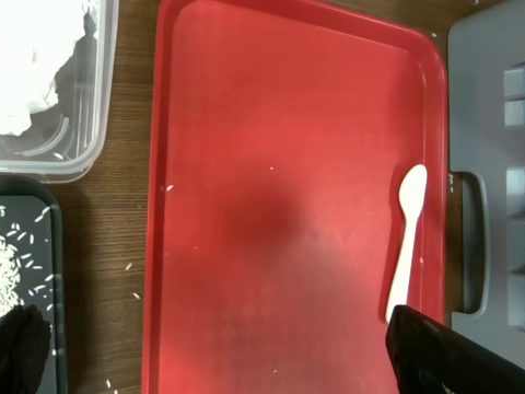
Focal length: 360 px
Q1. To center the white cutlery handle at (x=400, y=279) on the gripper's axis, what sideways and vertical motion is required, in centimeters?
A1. right by 17.7 / down by 14.8

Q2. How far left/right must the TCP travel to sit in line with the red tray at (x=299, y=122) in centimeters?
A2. right by 7.2

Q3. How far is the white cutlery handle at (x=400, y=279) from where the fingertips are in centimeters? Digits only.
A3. 30.6

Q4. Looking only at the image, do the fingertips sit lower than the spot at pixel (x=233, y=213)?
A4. yes

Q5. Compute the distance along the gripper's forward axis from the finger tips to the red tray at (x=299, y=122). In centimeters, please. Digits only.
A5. 24.2

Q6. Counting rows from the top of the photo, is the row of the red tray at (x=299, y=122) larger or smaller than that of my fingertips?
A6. smaller

